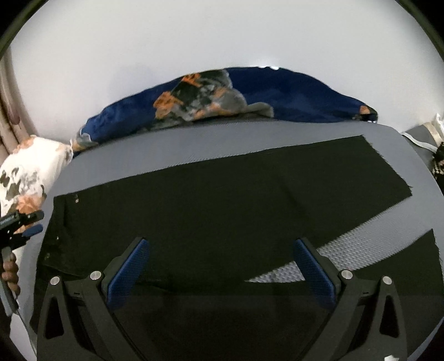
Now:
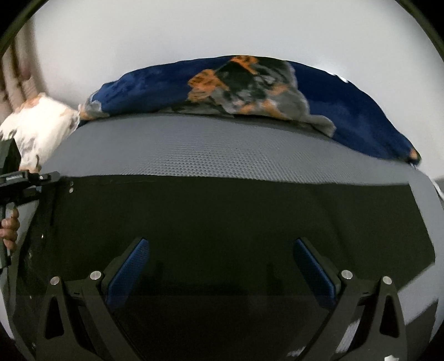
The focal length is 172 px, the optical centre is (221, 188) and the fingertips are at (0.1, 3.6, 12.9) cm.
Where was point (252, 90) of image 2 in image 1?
[200, 99]
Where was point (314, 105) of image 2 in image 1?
[249, 96]
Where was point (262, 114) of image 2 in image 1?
[212, 115]
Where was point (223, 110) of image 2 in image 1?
[183, 120]
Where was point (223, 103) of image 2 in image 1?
[181, 115]
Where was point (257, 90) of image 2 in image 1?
[204, 98]
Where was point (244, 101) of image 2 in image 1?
[196, 109]
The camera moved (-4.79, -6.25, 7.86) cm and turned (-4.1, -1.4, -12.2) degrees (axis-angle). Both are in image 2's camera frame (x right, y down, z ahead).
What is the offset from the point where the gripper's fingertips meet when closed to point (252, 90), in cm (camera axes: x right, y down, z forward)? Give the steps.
Match in image 1: (200, 99)
Lens distortion: too large to triangulate
Depth by eye ≈ 26.9 cm
Right of the camera ≈ 5.6 cm
Down from the camera ≈ -17.5 cm
Offset = (right, down, depth) − fingertips = (5.6, -17.5, 26.9) − (0.1, 3.6, 12.9) = (5.5, -21.1, 14.0) cm
Would the fingertips close on that exact spot? no
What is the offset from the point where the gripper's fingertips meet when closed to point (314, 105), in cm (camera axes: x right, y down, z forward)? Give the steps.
Match in image 1: (249, 96)
Lens distortion: too large to triangulate
Depth by eye ≈ 24.3 cm
Right of the camera ≈ 16.3 cm
Down from the camera ≈ -14.6 cm
Offset = (right, down, depth) − fingertips = (16.3, -14.6, 24.3) − (0.1, 3.6, 12.9) = (16.2, -18.2, 11.4) cm
Would the fingertips close on that exact spot? no
